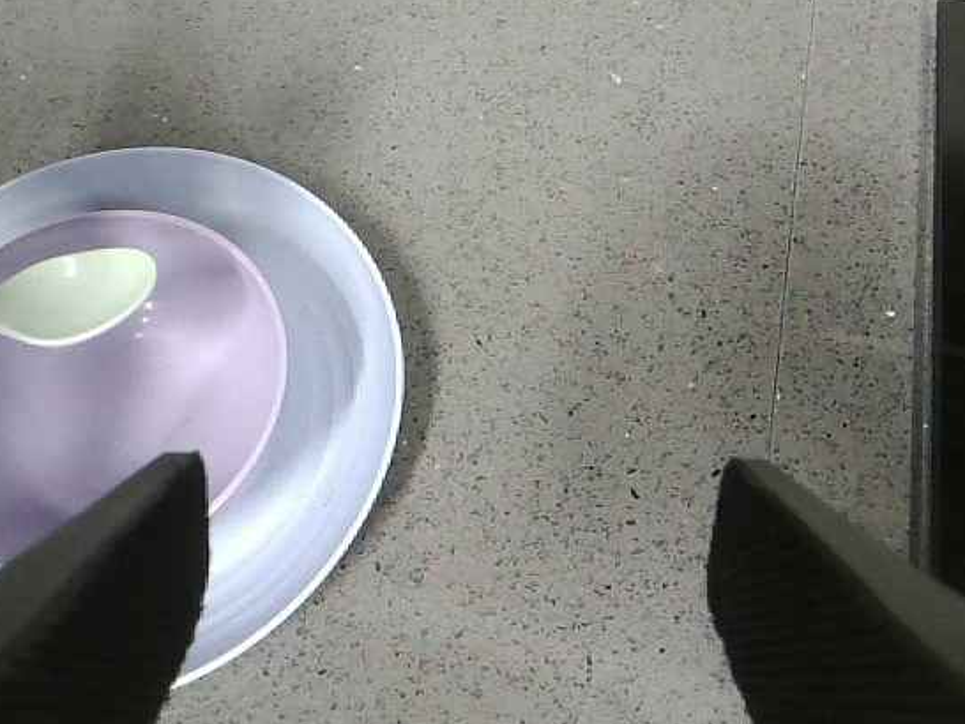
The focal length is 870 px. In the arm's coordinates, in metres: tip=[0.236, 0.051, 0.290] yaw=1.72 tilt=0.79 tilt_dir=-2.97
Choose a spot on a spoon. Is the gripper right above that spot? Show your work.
Spoon: at (66, 301)
Going straight down, the gripper lands at: (465, 626)
Error right in the picture ≈ -0.156 m
Error up in the picture ≈ 0.115 m
Picture right, in the arm's axes = (cos(yaw), sin(yaw)) = (cos(1.72), sin(1.72)) = (-0.149, 0.989)
Picture up, in the arm's axes = (-sin(yaw), cos(yaw)) = (-0.989, -0.149)
Move = error right * picture right + error up * picture up = -0.156 * (-0.149, 0.989) + 0.115 * (-0.989, -0.149) = (-0.090, -0.171) m
Goal = tip + move = (0.236, 0.051) + (-0.090, -0.171) = (0.146, -0.120) m
Length of the move = sqrt((-0.090)^2 + (-0.171)^2) = 0.193 m
Lined up (within 0.02 m)? 0.193 >= 0.02, so no
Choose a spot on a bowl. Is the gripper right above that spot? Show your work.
Bowl: at (53, 424)
Going straight down, the gripper lands at: (465, 626)
Error right in the picture ≈ -0.154 m
Error up in the picture ≈ 0.068 m
Picture right, in the arm's axes = (cos(yaw), sin(yaw)) = (cos(1.72), sin(1.72)) = (-0.149, 0.989)
Picture up, in the arm's axes = (-sin(yaw), cos(yaw)) = (-0.989, -0.149)
Move = error right * picture right + error up * picture up = -0.154 * (-0.149, 0.989) + 0.068 * (-0.989, -0.149) = (-0.044, -0.162) m
Goal = tip + move = (0.236, 0.051) + (-0.044, -0.162) = (0.192, -0.111) m
Length of the move = sqrt((-0.044)^2 + (-0.162)^2) = 0.168 m
Lined up (within 0.02 m)? 0.168 >= 0.02, so no
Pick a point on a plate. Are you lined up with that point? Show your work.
Plate: at (294, 514)
Going straight down, the gripper lands at: (465, 626)
Error right in the picture ≈ -0.063 m
Error up in the picture ≈ 0.037 m
Picture right, in the arm's axes = (cos(yaw), sin(yaw)) = (cos(1.72), sin(1.72)) = (-0.149, 0.989)
Picture up, in the arm's axes = (-sin(yaw), cos(yaw)) = (-0.989, -0.149)
Move = error right * picture right + error up * picture up = -0.063 * (-0.149, 0.989) + 0.037 * (-0.989, -0.149) = (-0.027, -0.068) m
Goal = tip + move = (0.236, 0.051) + (-0.027, -0.068) = (0.209, -0.017) m
Length of the move = sqrt((-0.027)^2 + (-0.068)^2) = 0.073 m
Lined up (within 0.02 m)? 0.073 >= 0.02, so no
